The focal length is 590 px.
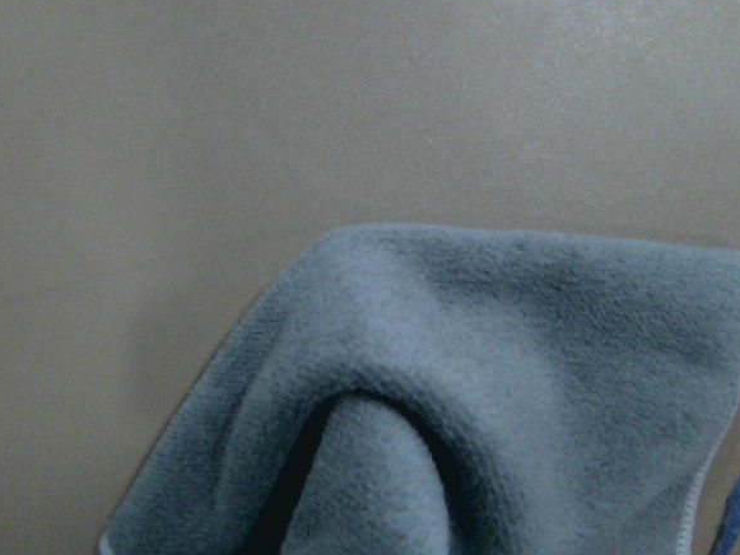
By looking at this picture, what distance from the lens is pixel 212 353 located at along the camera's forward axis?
0.18 metres

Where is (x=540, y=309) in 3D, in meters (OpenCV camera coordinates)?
(0.050, 0.010, 0.174)

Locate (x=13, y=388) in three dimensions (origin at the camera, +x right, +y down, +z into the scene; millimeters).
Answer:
(-109, 34, 179)

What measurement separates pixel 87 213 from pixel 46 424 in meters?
0.07

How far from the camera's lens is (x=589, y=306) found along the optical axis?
17.5 cm

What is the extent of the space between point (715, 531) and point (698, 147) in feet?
0.41

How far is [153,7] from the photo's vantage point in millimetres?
177

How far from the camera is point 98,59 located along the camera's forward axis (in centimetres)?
17.7

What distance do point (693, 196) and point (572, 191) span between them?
0.04 meters

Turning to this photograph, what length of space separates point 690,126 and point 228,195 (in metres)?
0.15

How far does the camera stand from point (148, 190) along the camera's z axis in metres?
0.18

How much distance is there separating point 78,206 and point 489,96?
132mm

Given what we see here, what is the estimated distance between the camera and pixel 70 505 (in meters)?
0.18

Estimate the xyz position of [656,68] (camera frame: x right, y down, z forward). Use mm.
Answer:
(92, -67, 188)

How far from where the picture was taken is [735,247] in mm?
192

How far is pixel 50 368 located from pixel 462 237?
0.13 metres

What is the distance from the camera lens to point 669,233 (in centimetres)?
19.0

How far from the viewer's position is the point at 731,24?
0.19m
